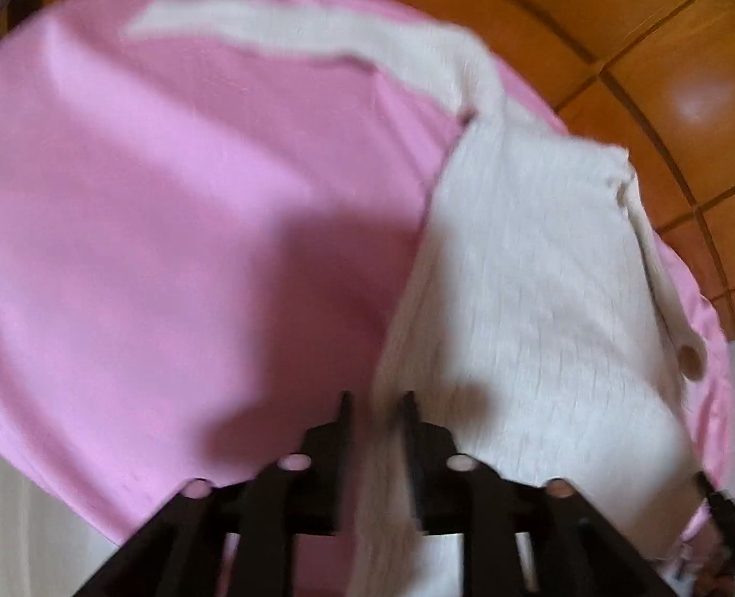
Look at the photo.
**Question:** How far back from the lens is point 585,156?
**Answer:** 30.8 centimeters

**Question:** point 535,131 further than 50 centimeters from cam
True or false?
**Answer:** false

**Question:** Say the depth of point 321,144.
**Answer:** 19.5 centimeters

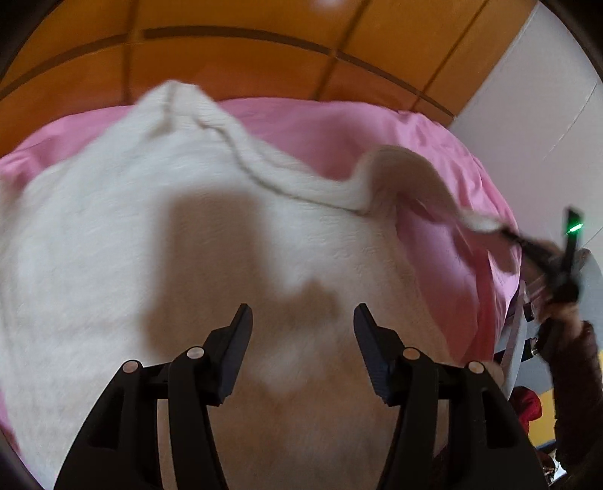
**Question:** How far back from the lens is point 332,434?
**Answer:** 13.3 centimeters

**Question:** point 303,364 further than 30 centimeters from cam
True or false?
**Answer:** false

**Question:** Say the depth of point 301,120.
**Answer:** 36.3 centimeters

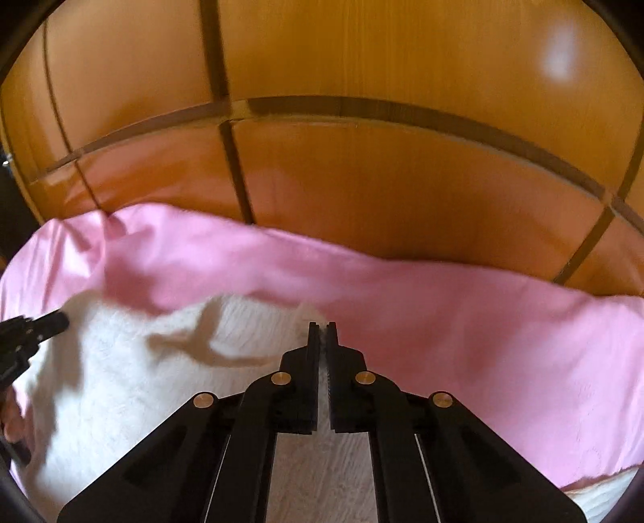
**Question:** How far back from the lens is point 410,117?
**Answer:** 14.3 centimeters

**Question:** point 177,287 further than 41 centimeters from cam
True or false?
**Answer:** false

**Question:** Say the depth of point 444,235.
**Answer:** 21.3 centimeters

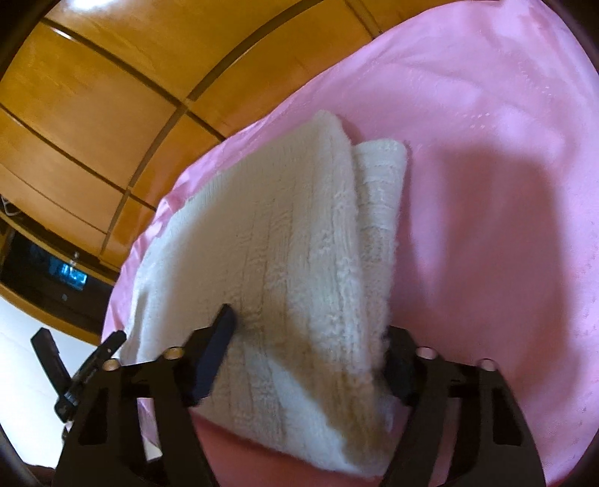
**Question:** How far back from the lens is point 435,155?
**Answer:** 12.6 centimeters

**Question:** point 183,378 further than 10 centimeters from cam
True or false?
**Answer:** false

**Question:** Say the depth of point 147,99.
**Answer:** 33.1 centimeters

